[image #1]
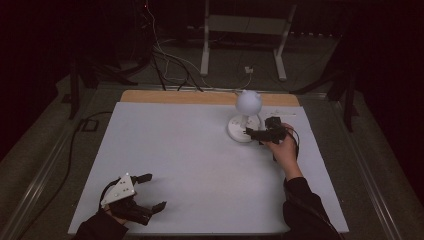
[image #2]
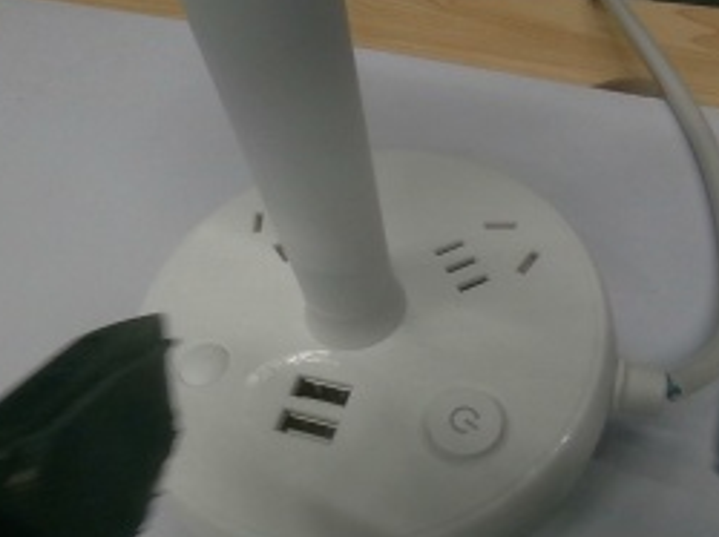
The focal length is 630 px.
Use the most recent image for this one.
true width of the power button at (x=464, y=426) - 1.5 cm
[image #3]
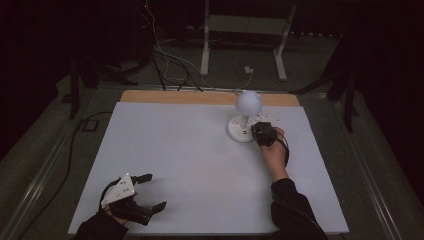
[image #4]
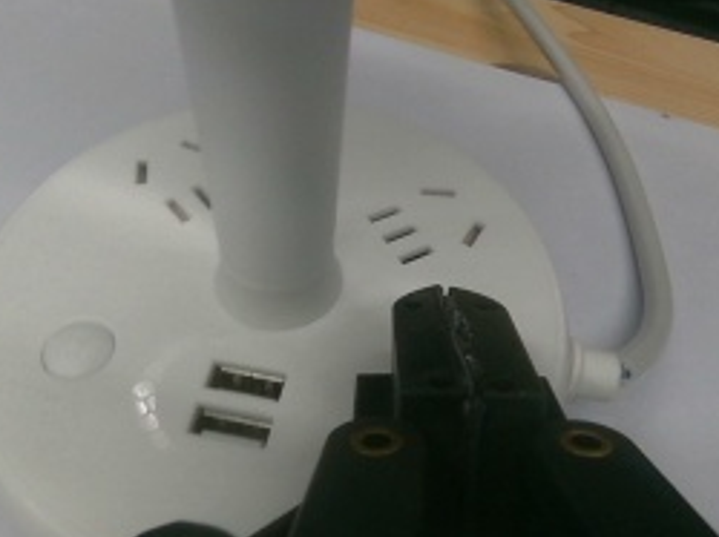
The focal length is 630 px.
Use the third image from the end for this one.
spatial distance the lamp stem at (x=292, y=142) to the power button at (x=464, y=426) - 6.5 cm
